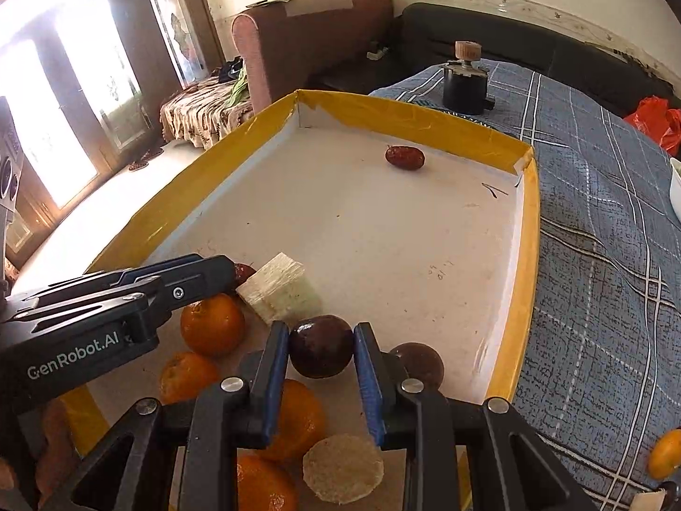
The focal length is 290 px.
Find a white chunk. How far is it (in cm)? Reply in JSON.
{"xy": [278, 292], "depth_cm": 12.9}
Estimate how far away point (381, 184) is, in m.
0.212
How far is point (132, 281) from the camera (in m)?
0.131
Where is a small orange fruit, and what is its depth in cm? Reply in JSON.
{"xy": [187, 373], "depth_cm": 11.4}
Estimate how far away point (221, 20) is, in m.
2.120
